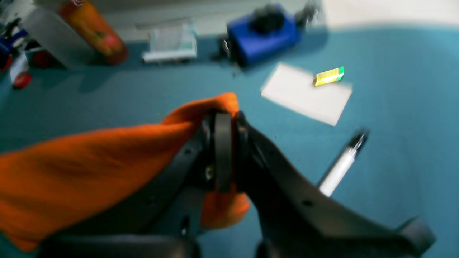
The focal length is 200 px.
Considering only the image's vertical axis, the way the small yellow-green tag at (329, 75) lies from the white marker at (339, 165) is up.
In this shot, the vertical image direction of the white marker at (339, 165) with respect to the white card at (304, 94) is down.
